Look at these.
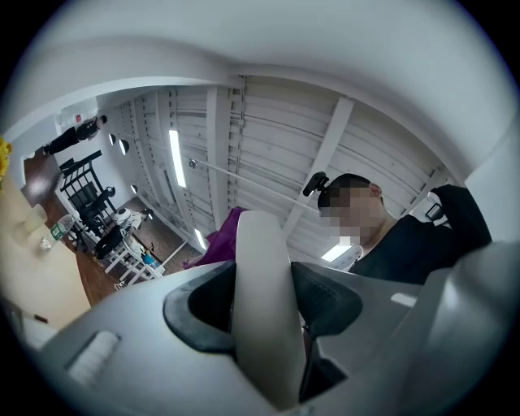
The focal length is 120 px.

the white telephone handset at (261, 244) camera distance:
0.10 m
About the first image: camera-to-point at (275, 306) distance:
0.07 m
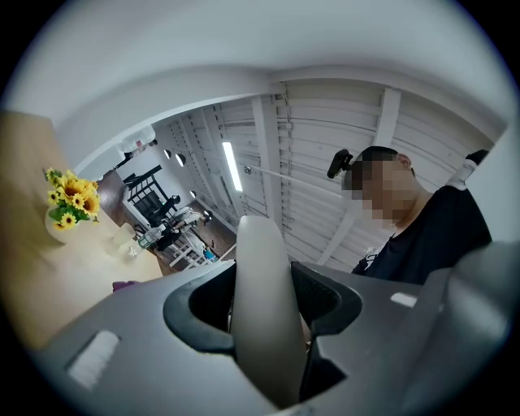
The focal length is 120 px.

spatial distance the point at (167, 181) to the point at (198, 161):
2.04 m
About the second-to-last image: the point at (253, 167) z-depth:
2.16 m
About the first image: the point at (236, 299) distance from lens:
0.07 m
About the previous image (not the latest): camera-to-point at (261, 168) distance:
2.10 m
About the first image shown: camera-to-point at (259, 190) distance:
2.38 m
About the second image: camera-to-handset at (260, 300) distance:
0.07 m
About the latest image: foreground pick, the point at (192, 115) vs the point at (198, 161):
the point at (192, 115)
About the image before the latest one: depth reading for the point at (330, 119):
1.26 m
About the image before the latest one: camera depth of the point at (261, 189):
2.35 m
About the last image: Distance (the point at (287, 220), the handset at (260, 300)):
3.45 m
